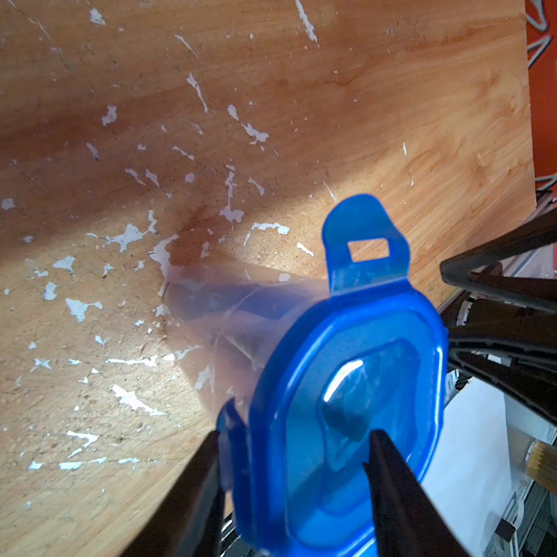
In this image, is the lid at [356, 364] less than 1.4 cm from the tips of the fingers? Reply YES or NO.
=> NO
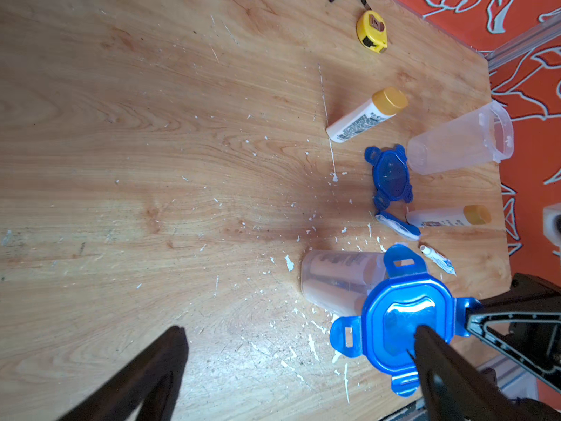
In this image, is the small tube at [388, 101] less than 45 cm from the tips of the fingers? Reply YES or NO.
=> YES
